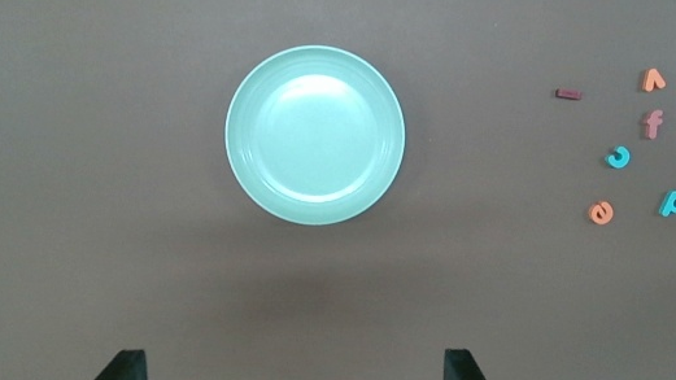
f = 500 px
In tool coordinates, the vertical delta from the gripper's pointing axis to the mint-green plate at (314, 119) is 83 millimetres up.
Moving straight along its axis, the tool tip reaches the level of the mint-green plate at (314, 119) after 415 millimetres.
